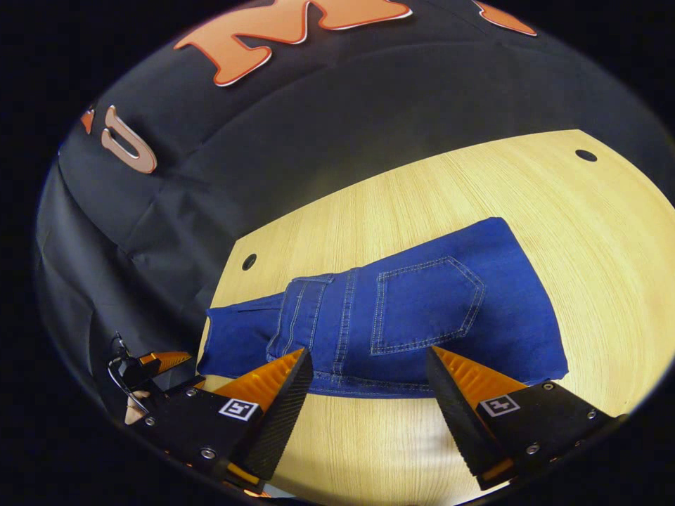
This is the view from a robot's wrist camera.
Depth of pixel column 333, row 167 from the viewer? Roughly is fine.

447 mm

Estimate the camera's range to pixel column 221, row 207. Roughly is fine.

527 mm

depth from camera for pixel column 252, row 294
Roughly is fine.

465 mm

